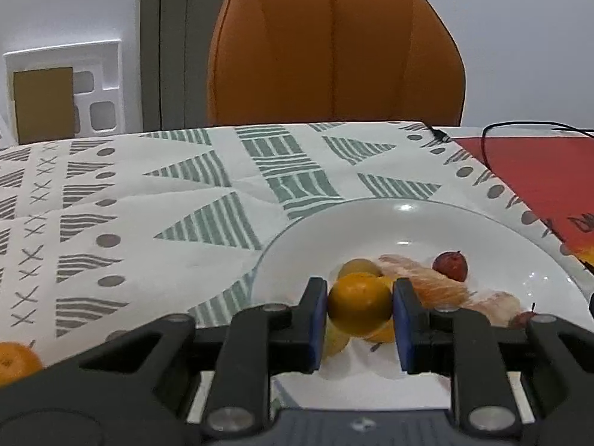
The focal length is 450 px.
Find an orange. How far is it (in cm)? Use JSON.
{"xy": [359, 303], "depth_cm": 13.1}
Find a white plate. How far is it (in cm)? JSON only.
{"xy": [427, 220], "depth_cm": 31.7}
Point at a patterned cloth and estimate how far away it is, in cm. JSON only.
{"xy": [67, 214], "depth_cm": 29.1}
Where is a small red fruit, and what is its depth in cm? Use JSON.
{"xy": [451, 264], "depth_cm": 29.1}
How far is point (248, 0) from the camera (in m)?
0.619
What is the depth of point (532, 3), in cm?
98.4
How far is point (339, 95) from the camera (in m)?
0.781
